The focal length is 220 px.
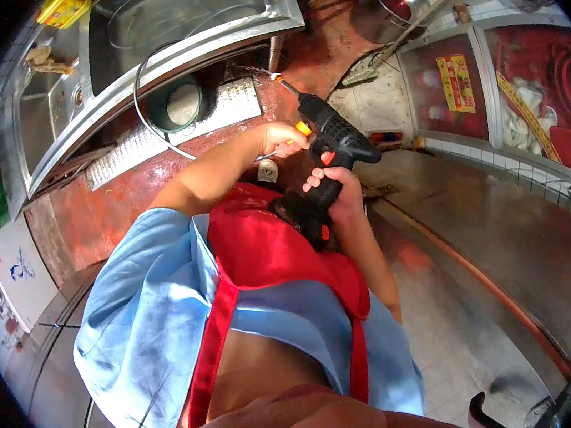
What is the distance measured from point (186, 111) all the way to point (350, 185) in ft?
3.457

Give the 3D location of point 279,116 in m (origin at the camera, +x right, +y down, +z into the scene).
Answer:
(-0.035, -0.537, 1.122)

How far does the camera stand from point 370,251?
1.149ft

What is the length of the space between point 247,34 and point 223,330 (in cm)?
50.9

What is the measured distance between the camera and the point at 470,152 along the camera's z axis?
918 mm

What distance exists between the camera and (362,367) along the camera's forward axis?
164 mm

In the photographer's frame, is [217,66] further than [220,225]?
Yes

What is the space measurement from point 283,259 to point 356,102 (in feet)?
4.524

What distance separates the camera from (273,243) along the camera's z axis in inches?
8.87

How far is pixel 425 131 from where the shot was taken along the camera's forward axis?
118.1 centimetres

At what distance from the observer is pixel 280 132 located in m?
0.402

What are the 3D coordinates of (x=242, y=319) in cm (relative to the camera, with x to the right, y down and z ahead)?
(-3.6, 8.6, 16.3)

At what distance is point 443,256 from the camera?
307 millimetres

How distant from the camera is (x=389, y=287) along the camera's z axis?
1.145ft

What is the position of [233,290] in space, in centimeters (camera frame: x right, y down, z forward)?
(-4.4, 6.3, 17.0)

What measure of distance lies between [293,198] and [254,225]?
150 millimetres

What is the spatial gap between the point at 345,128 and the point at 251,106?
905 millimetres

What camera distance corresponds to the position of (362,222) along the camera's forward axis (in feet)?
1.146

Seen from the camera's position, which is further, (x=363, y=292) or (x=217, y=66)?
(x=217, y=66)

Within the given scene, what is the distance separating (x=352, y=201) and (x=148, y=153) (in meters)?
1.282
